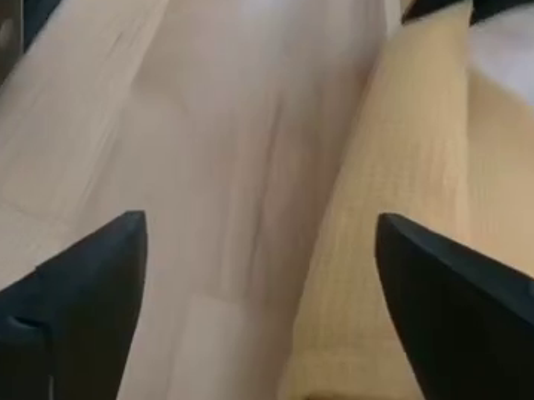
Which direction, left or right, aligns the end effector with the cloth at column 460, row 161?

Right

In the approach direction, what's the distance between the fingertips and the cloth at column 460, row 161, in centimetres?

8.3 centimetres

